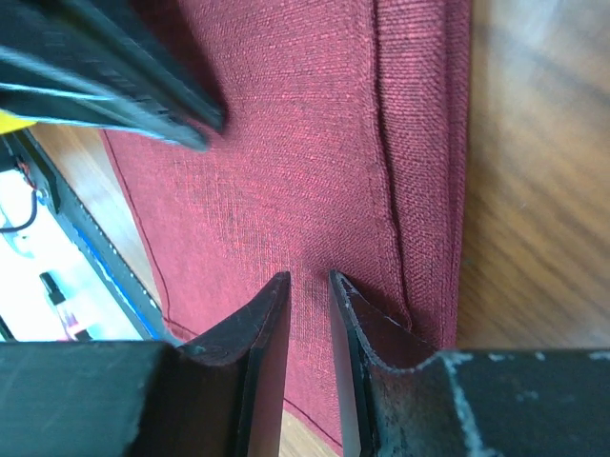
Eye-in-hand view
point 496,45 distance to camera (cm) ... 8.2
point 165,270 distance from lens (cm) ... 29.0
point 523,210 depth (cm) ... 9.3
